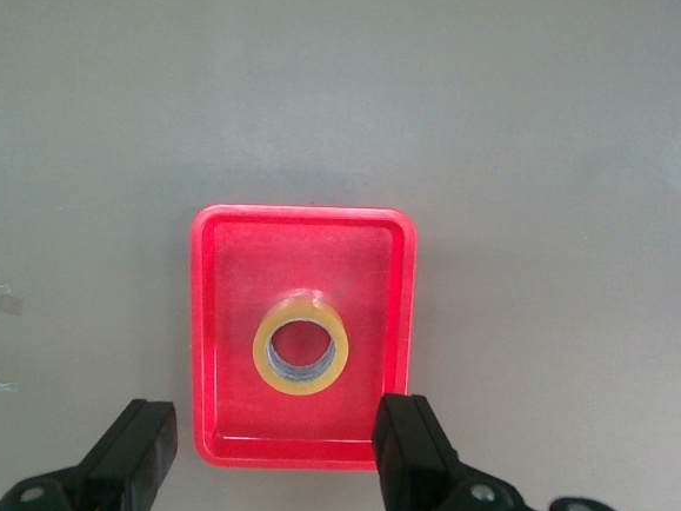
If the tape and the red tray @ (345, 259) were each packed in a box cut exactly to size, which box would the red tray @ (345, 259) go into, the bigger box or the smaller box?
The bigger box

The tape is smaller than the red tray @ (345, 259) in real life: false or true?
True

